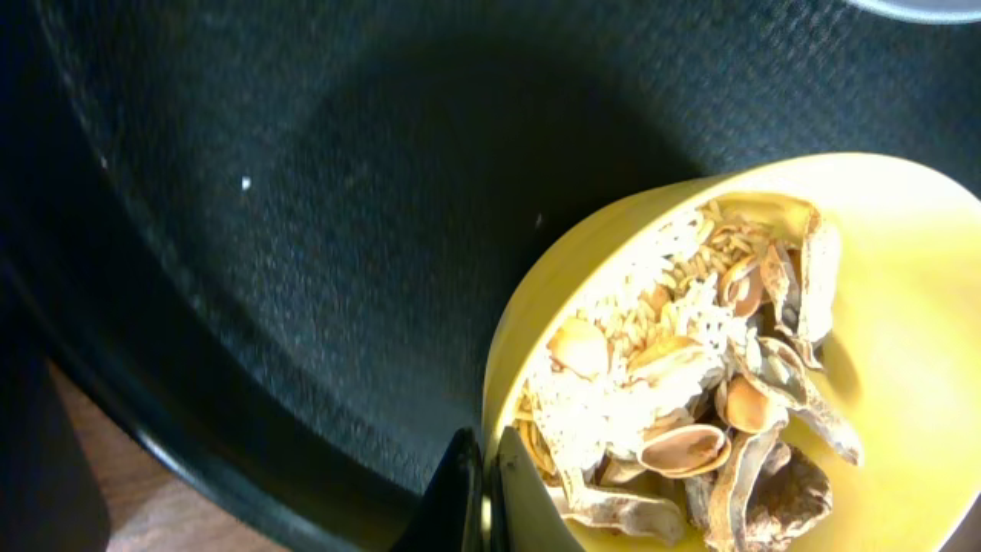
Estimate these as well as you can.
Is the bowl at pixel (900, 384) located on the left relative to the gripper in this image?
no
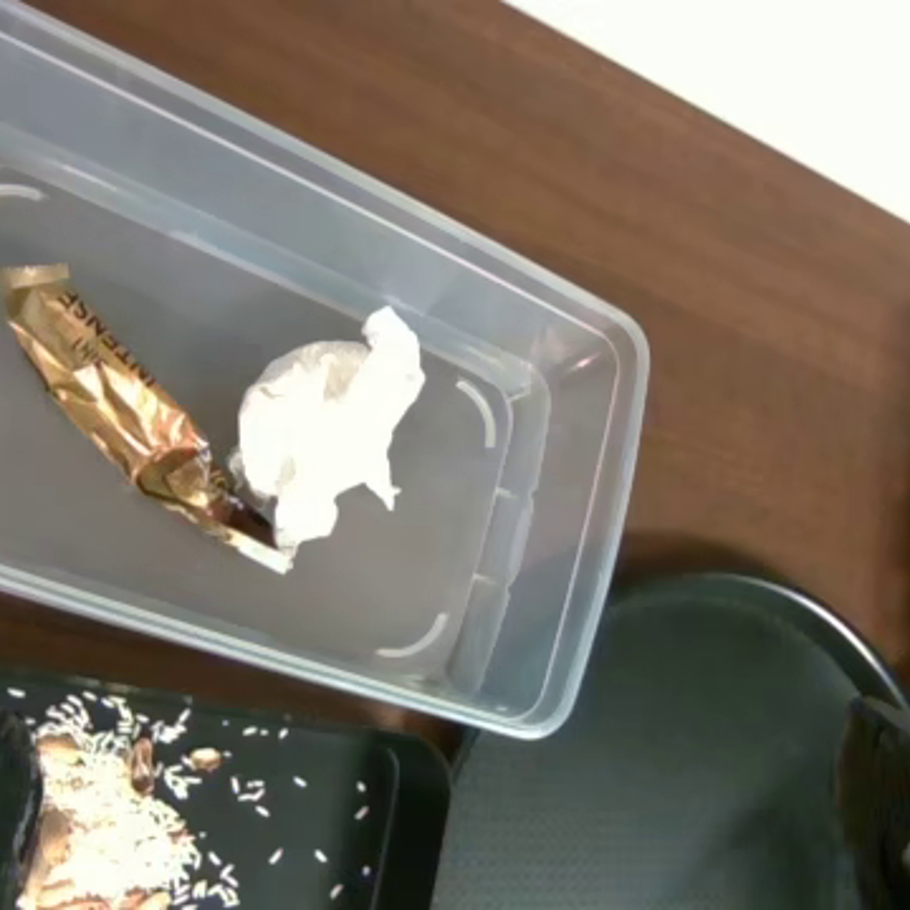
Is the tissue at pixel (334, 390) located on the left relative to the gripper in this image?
yes
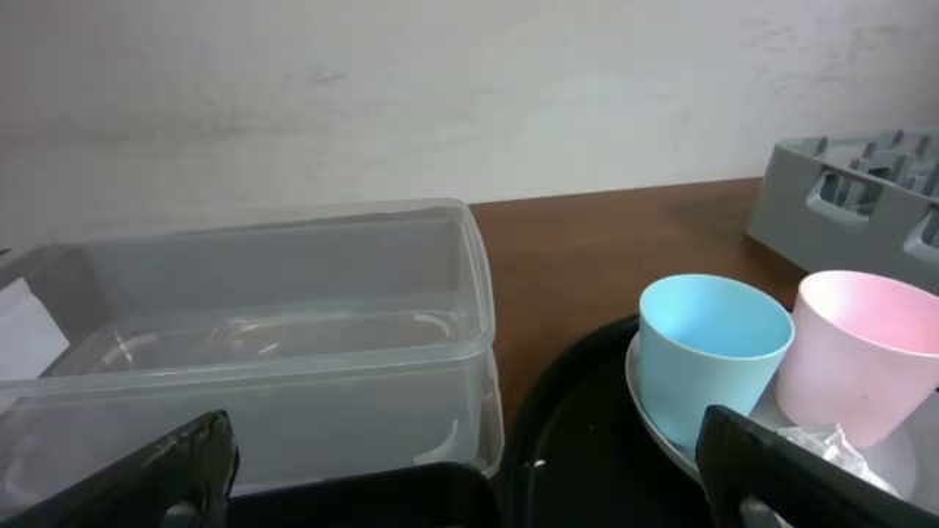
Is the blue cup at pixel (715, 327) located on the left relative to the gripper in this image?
no
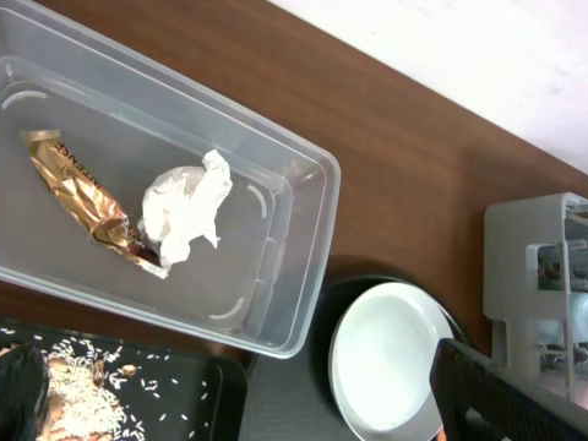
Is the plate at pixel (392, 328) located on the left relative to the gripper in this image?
no
